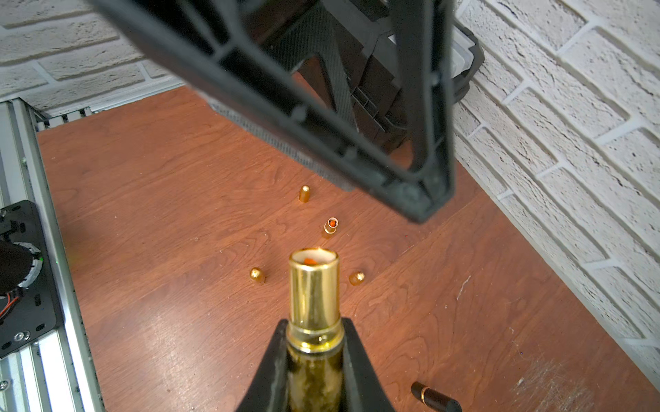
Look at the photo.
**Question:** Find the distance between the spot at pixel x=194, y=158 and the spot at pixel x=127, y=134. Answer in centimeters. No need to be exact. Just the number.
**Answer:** 13

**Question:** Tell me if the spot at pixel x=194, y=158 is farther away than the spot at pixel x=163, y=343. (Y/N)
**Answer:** Y

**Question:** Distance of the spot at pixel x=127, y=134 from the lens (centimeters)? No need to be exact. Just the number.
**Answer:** 43

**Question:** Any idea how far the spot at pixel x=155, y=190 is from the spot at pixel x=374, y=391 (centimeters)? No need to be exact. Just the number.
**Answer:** 46

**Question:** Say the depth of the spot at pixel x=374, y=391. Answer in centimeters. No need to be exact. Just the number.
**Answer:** 6

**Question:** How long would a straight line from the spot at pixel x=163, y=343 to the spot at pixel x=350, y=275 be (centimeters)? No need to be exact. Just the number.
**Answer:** 28

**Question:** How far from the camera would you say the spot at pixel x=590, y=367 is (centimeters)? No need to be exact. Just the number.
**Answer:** 38

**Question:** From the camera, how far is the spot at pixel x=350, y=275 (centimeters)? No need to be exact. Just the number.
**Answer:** 39

